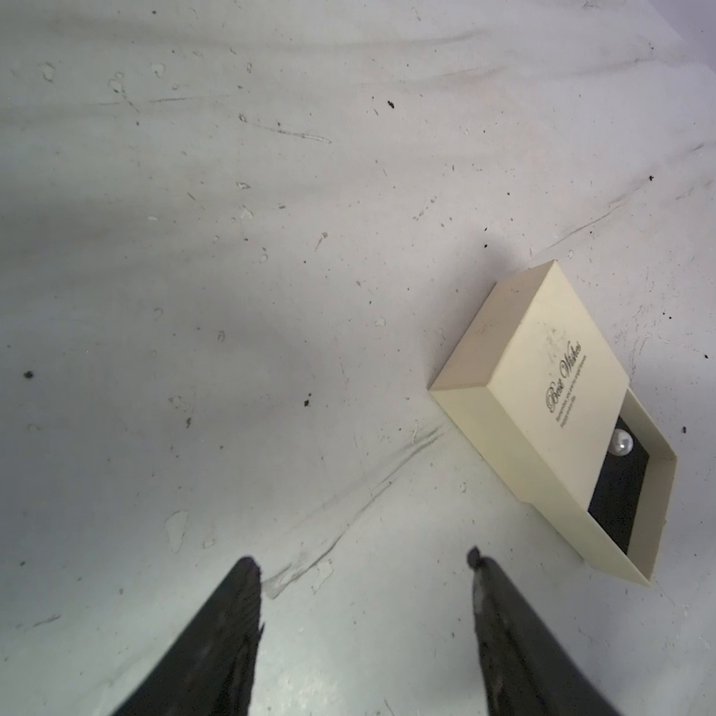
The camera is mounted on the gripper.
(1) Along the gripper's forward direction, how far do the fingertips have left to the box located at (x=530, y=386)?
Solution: approx. 85mm
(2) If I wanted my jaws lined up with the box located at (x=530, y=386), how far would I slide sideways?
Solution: 68mm right
